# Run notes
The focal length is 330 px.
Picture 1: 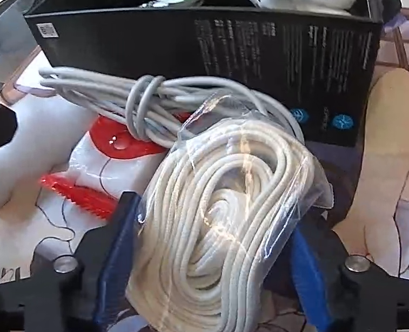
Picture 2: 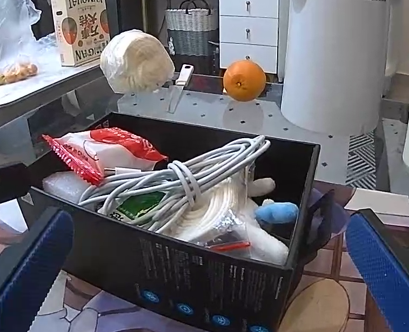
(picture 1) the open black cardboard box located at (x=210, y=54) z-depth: 13.7 centimetres
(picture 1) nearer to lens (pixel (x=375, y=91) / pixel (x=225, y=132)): pixel (x=225, y=132)
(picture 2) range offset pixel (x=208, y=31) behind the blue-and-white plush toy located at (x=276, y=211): 170.8 centimetres
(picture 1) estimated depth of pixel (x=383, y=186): 14.3 centimetres
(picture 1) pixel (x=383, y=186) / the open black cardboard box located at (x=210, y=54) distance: 10.2 centimetres
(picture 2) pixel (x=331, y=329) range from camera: 17.7 centimetres
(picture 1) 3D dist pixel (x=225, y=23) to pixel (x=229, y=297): 10.0 centimetres
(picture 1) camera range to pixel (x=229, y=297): 10.0 centimetres
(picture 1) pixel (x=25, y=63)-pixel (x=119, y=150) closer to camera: pixel (x=119, y=150)
